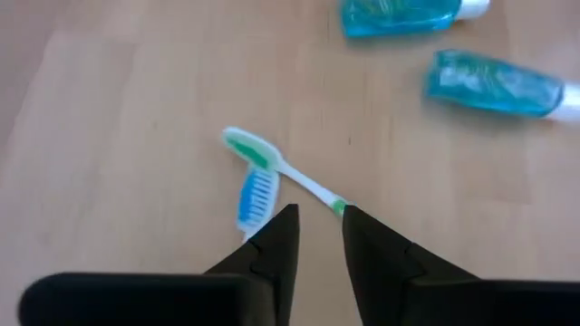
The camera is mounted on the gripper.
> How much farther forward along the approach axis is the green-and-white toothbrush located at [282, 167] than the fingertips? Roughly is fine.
5 centimeters.
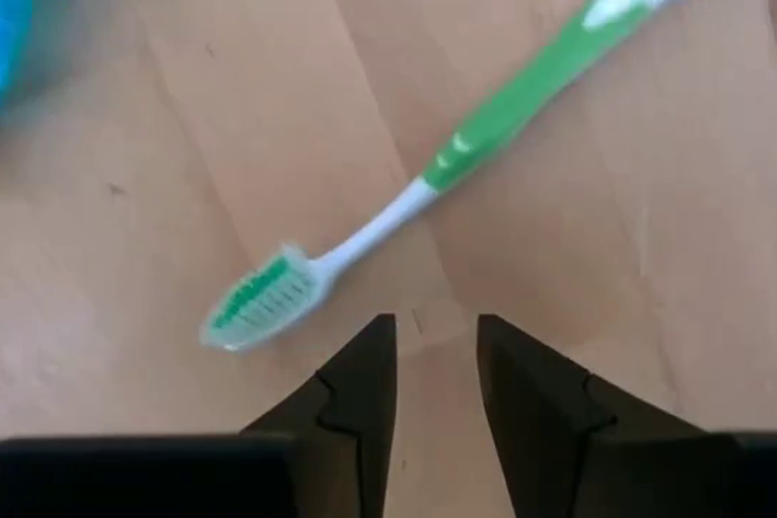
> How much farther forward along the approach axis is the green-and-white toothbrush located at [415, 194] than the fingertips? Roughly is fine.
2 centimeters.
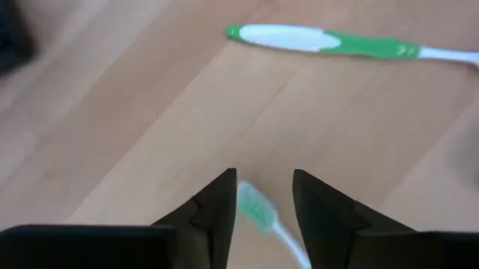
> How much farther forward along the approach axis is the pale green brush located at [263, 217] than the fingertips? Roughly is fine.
3 centimeters.
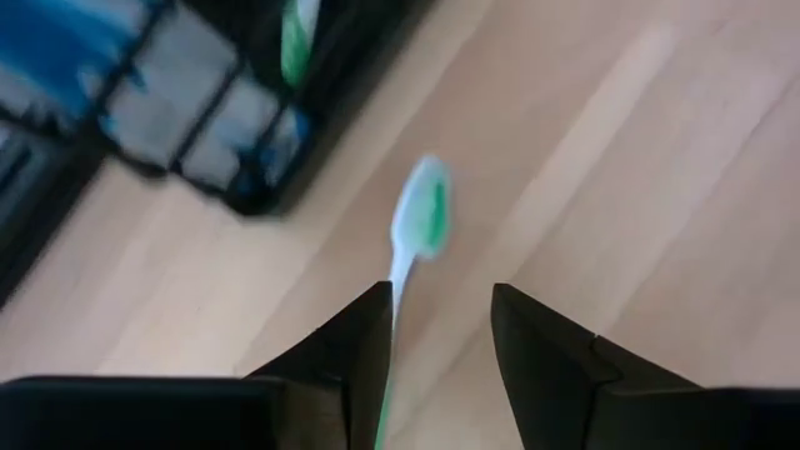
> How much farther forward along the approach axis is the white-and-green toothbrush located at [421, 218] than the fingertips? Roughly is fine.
3 centimeters.
